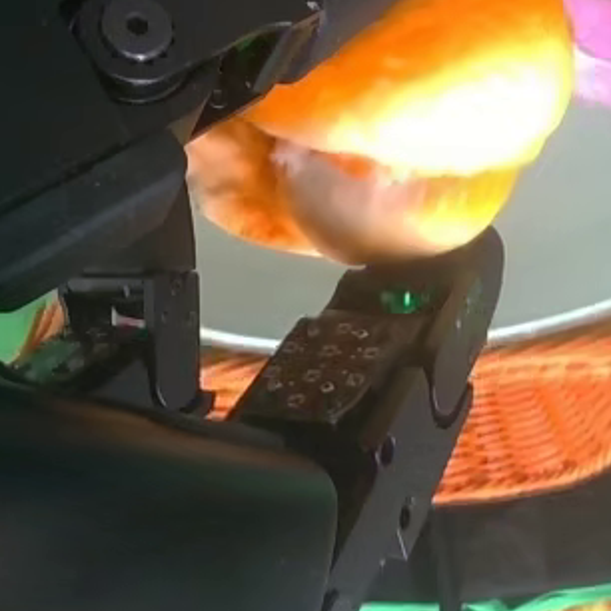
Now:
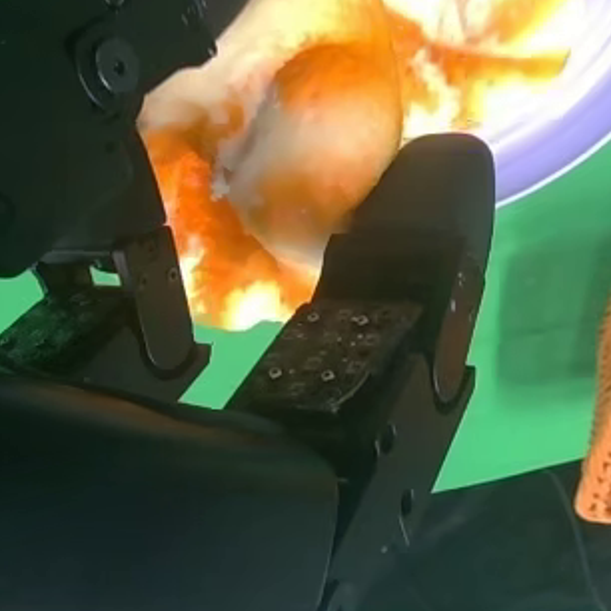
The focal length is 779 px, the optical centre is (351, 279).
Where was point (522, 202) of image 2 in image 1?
out of view
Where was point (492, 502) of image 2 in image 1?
hidden
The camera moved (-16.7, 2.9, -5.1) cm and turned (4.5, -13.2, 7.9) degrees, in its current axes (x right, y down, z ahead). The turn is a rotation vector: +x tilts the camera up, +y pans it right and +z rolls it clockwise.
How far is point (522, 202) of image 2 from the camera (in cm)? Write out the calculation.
Same point in image 1: out of view, so can't triangulate
Depth by eye: about 32.4 cm
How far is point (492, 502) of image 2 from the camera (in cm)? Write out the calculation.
Same point in image 1: hidden, so can't triangulate
Depth by eye: about 87.2 cm
